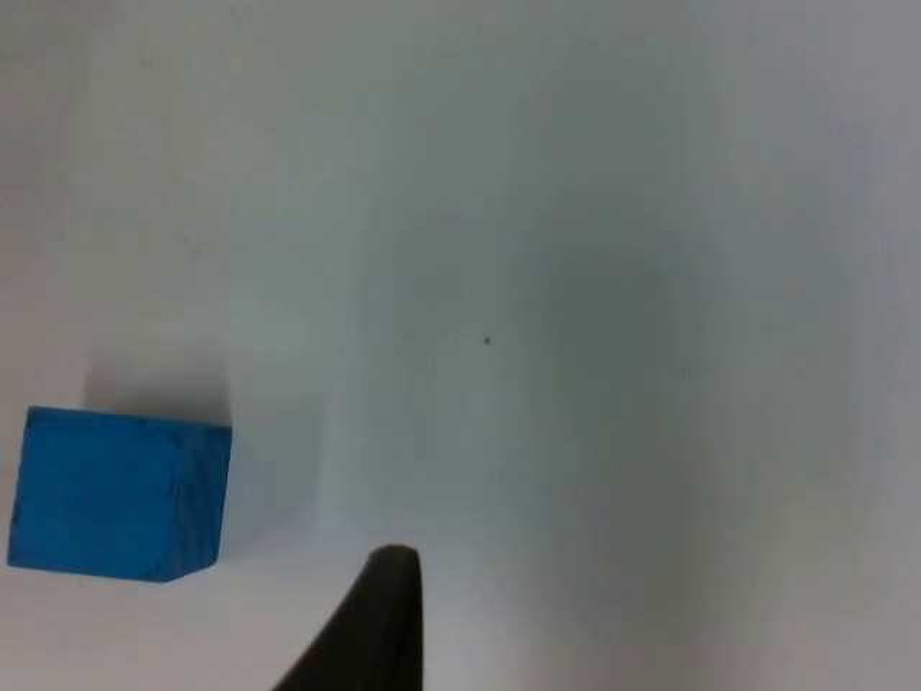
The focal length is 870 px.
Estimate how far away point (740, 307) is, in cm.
31.5
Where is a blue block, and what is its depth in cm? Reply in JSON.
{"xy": [120, 493], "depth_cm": 26.6}
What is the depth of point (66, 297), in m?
0.325
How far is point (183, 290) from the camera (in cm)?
32.4
